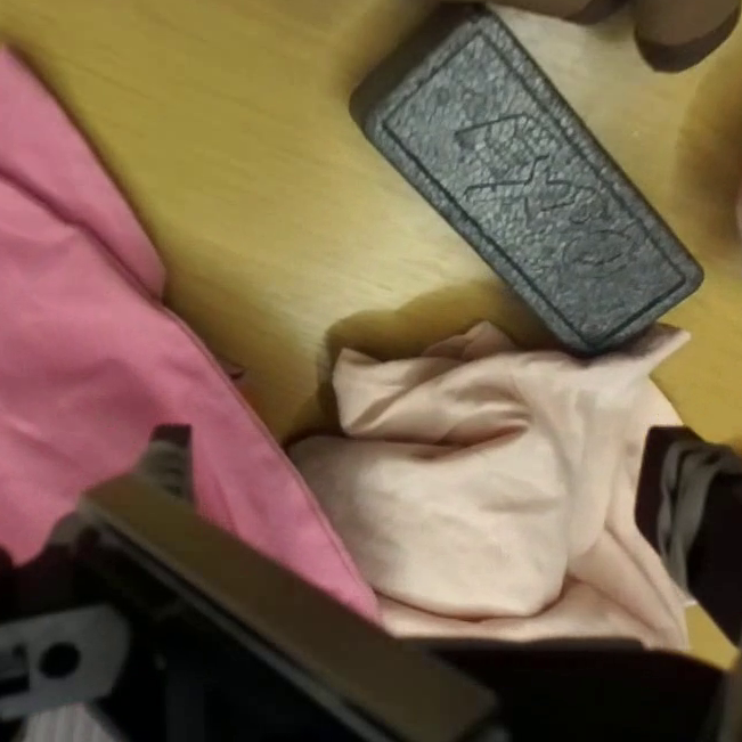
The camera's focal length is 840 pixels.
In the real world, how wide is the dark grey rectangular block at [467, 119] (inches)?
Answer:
1.9 inches
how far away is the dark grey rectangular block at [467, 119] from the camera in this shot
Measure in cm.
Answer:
25.3 centimetres
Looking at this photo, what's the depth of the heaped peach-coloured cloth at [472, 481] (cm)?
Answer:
29.9 centimetres
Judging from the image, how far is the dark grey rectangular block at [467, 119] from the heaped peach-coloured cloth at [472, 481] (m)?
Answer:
0.127 metres
